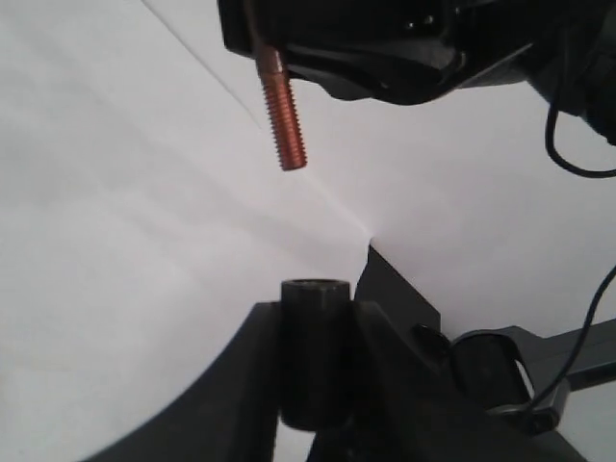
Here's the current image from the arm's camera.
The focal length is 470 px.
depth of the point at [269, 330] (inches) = 3.9
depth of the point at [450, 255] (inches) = 28.8
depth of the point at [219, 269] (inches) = 18.8
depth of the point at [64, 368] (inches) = 12.6
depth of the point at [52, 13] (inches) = 21.7
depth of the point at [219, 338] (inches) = 16.6
